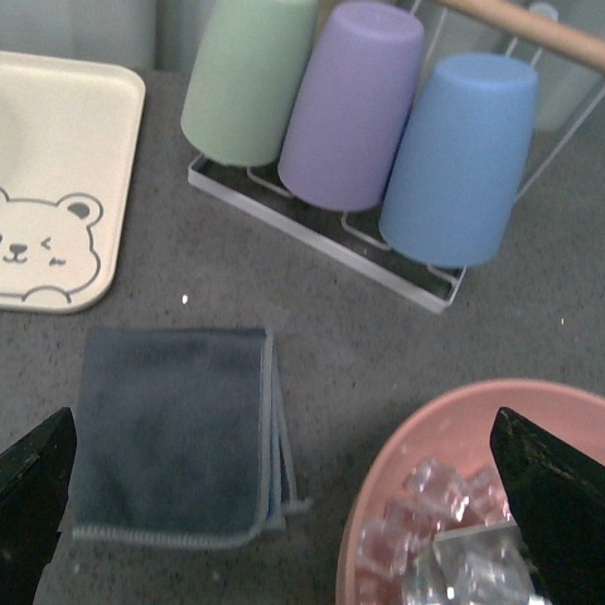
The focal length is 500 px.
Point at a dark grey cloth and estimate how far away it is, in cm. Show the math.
Location: (183, 456)
Endpoints: (183, 546), (185, 330)
Apparent size = sqrt((185 - 183)^2 + (546 - 330)^2) = 216 px
Physical size ≈ 12.6 cm
Distance = focal length * physical size / apparent size = 500 * 12.6 / 216 = 29.2 cm
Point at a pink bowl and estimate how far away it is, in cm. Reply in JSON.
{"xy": [449, 429], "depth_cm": 25.5}
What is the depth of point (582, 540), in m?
0.079
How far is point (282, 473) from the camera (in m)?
0.289
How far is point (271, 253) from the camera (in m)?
0.386
